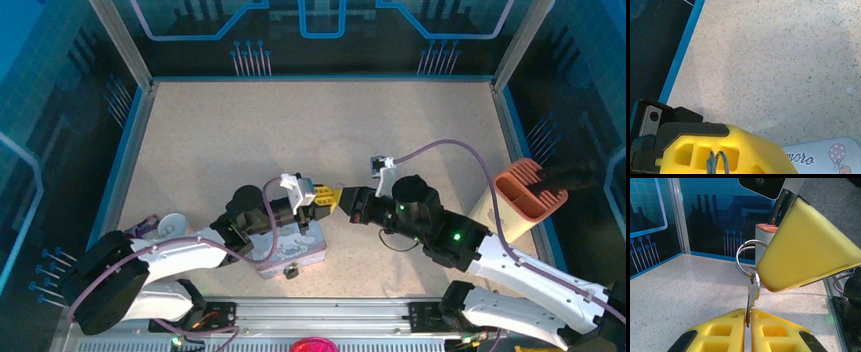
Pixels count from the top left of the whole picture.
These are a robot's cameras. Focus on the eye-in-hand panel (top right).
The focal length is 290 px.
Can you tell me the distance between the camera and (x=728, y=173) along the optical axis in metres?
0.11

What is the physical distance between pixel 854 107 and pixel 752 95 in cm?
17.9

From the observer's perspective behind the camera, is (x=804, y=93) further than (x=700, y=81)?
No

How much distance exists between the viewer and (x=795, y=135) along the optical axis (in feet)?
1.31

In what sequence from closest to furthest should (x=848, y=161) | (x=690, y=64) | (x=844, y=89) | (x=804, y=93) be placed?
(x=848, y=161) < (x=844, y=89) < (x=804, y=93) < (x=690, y=64)

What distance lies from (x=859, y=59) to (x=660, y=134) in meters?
0.31

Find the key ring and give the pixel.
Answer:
[714,173]

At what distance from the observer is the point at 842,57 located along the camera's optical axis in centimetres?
39.7

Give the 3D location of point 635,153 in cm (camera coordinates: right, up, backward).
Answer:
(-5.8, -3.4, -14.4)

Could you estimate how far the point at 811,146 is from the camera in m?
0.29

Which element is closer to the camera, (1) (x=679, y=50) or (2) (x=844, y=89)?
(2) (x=844, y=89)

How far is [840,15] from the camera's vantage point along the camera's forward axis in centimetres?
42.6

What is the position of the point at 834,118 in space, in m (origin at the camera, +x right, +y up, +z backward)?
(0.108, -0.039, -0.370)

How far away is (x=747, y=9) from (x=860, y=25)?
10.36 inches

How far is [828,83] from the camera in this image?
39.5cm

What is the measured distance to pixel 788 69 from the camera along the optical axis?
0.46 meters

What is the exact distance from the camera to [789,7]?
510 millimetres

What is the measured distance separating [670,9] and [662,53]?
12.2 cm
